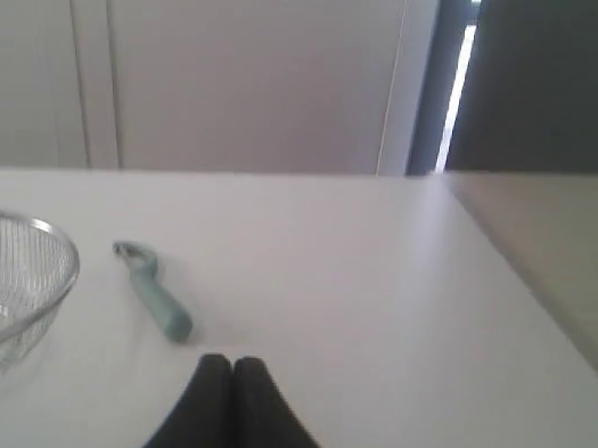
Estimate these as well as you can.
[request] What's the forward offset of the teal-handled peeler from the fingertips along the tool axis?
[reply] 288 millimeters
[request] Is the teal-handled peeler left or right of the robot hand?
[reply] left
